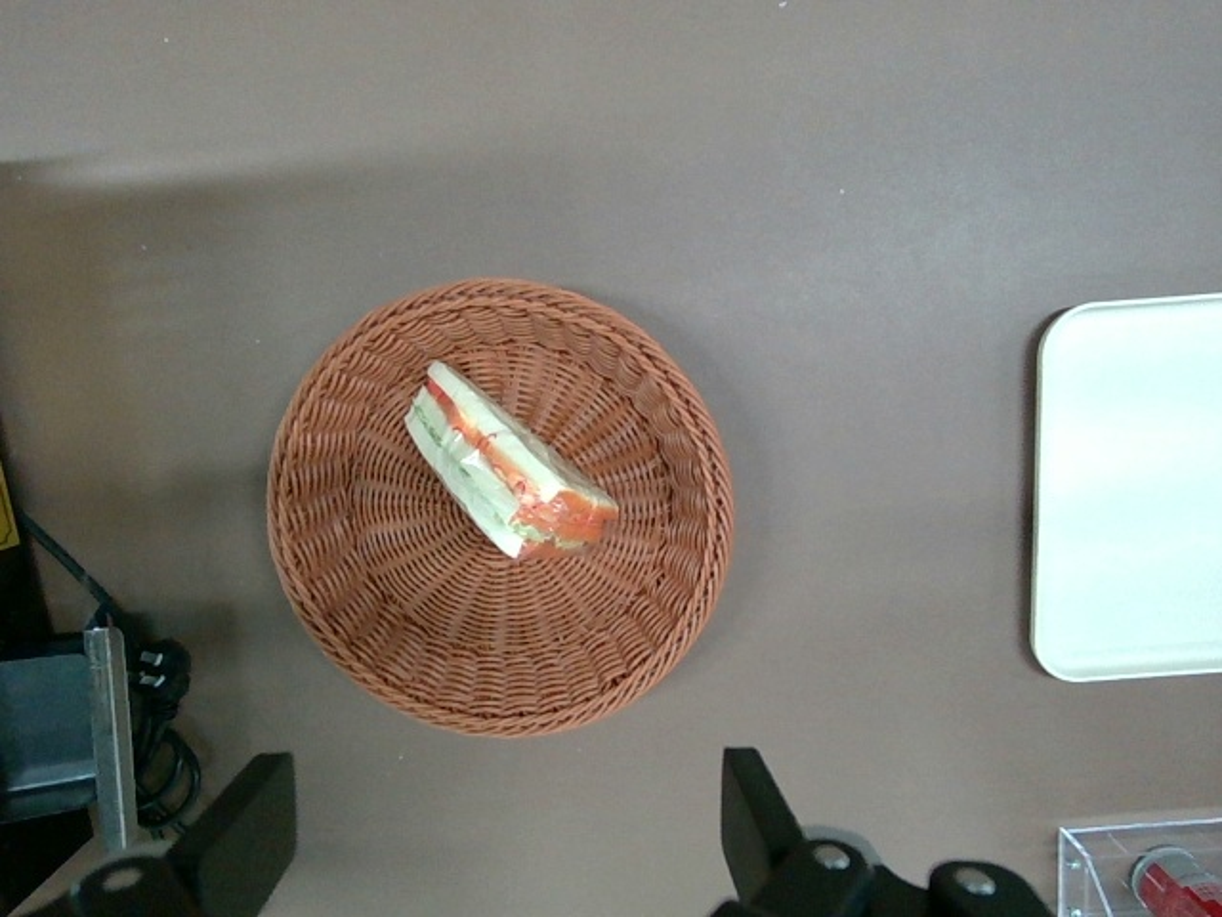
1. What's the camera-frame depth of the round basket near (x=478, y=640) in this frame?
51.9 cm.
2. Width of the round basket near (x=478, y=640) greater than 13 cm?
Yep.
